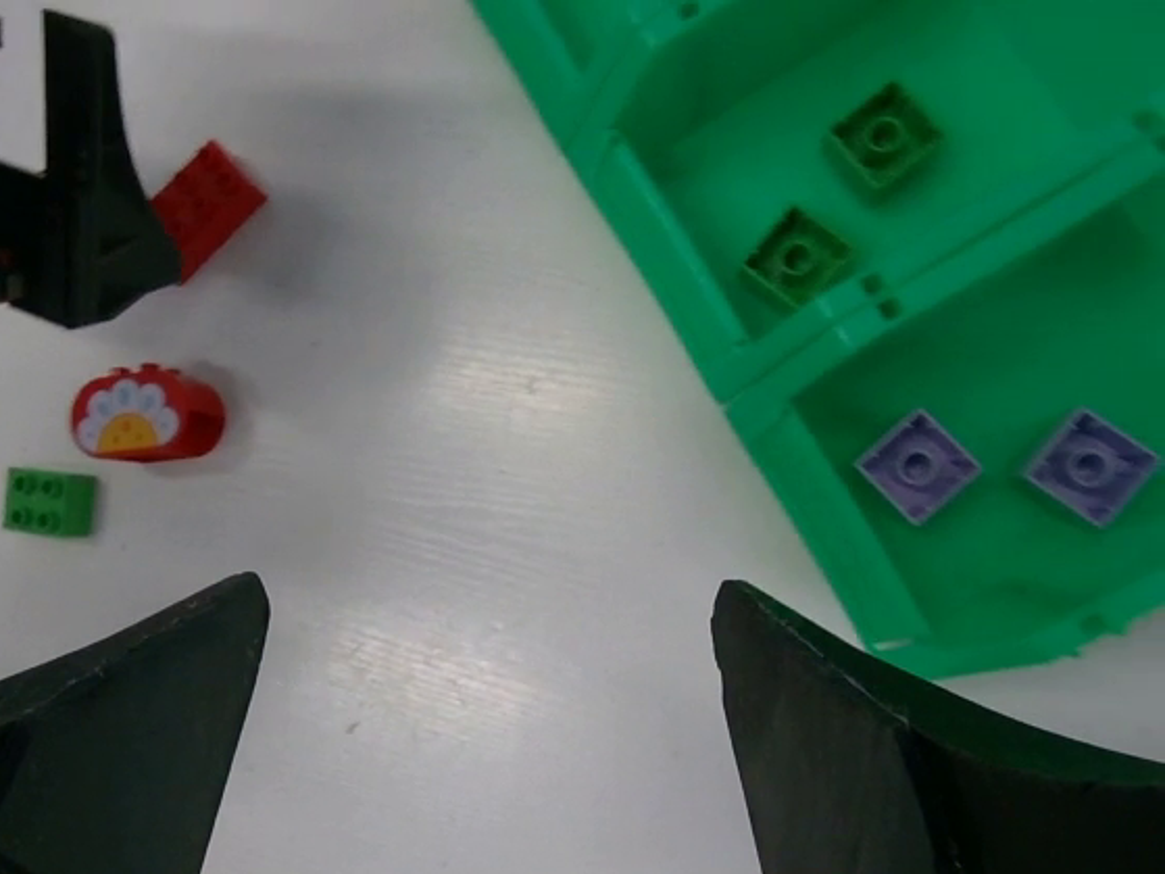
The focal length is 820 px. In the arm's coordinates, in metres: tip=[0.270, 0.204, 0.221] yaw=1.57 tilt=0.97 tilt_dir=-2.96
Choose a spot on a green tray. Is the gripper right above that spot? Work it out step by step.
Green tray: at (665, 272)
Where the gripper would land: (635, 572)
Offset right in the image ~ 0.019 m
Offset up in the image ~ 0.115 m
Image right, in the arm's axes = (cos(yaw), sin(yaw)) = (cos(1.57), sin(1.57)) = (0.001, 1.000)
Image up, in the arm's axes = (-sin(yaw), cos(yaw)) = (-1.000, 0.001)
Move = offset right * image right + offset up * image up = 0.019 * (0.001, 1.000) + 0.115 * (-1.000, 0.001) = (-0.115, 0.019) m
New position = tip + move = (0.270, 0.204) + (-0.115, 0.019) = (0.155, 0.223) m
Length of the move = sqrt((-0.115)**2 + 0.019**2) = 0.117 m
Lined up (within 0.02 m)? 0.117 >= 0.02, so no
